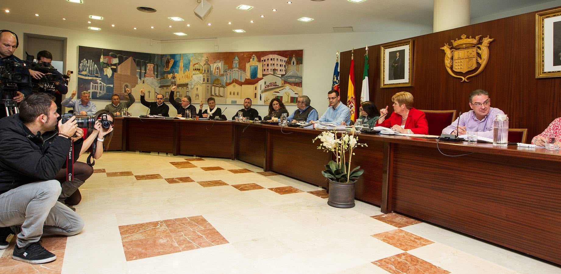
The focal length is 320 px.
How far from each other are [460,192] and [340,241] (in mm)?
961

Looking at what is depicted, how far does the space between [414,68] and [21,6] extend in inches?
294

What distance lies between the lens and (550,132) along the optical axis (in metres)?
2.62

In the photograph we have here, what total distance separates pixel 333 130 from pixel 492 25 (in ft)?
8.75

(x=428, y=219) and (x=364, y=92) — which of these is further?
(x=364, y=92)

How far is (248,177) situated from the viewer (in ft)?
14.4

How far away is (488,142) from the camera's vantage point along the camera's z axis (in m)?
2.45

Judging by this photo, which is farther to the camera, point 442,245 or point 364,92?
point 364,92

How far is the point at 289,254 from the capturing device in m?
1.96

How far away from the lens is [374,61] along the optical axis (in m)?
5.98

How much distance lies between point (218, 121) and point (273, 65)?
275cm

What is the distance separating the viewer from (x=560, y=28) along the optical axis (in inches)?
141

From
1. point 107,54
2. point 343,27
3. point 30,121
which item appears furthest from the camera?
point 107,54

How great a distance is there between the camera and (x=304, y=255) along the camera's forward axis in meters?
1.95

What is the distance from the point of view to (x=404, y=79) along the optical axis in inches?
211

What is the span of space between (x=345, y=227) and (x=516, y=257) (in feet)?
3.51

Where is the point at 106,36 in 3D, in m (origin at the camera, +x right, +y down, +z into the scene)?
(-4.55, -2.63, 8.45)

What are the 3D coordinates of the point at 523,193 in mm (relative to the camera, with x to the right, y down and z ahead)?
(1511, 349, 2002)

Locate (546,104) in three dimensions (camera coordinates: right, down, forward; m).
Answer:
(3.08, -0.37, 3.73)

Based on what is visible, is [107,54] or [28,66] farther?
[107,54]

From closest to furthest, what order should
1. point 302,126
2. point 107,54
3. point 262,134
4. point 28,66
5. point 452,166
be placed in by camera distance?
point 452,166 → point 28,66 → point 302,126 → point 262,134 → point 107,54

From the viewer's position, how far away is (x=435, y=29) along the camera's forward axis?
5.00 meters

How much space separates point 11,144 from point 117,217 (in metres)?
1.05
